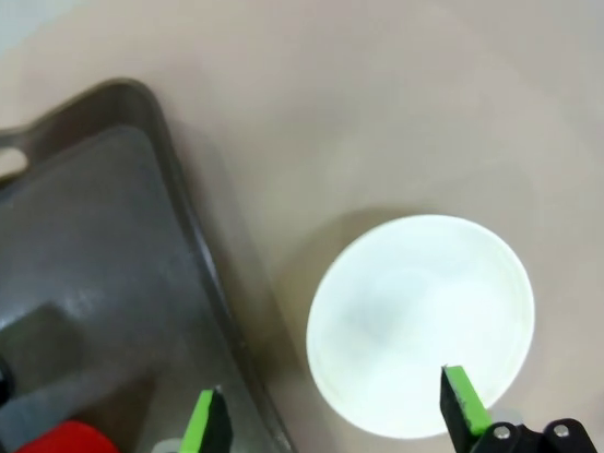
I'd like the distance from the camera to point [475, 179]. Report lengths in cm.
21.2 cm

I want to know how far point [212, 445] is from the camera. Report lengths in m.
0.112 m

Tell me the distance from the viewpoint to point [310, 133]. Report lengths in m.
0.209 m

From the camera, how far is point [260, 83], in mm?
207 mm

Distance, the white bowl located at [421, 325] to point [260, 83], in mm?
161 mm

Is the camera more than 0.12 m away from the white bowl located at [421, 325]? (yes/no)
yes

